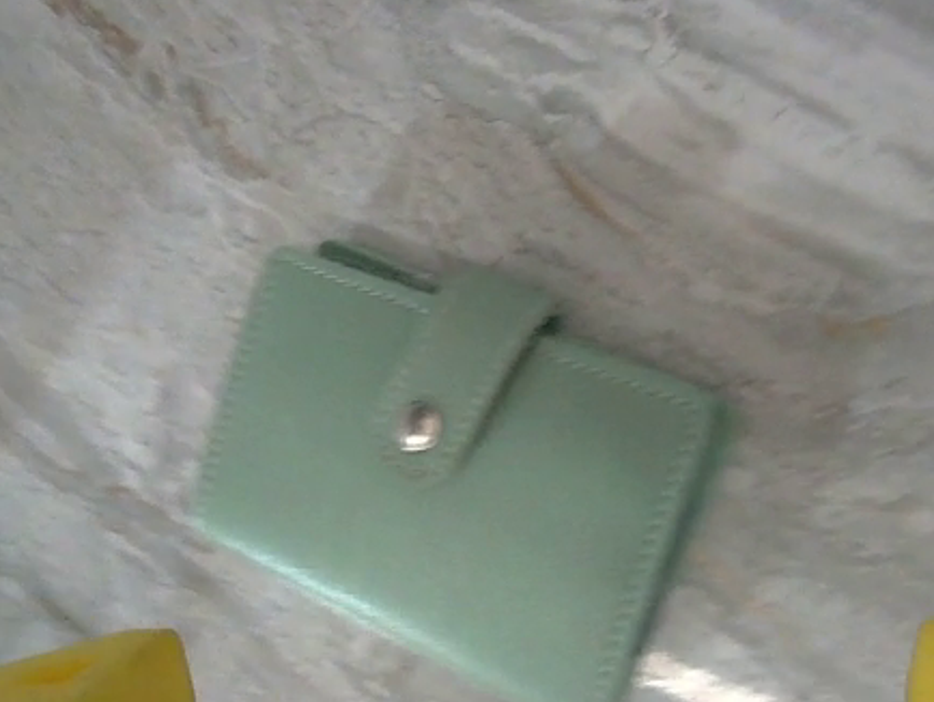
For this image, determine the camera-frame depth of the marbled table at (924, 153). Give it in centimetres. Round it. 16cm
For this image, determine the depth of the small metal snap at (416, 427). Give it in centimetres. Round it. 17cm
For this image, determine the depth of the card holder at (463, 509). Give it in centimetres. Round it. 17cm
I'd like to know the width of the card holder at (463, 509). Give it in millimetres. 107mm
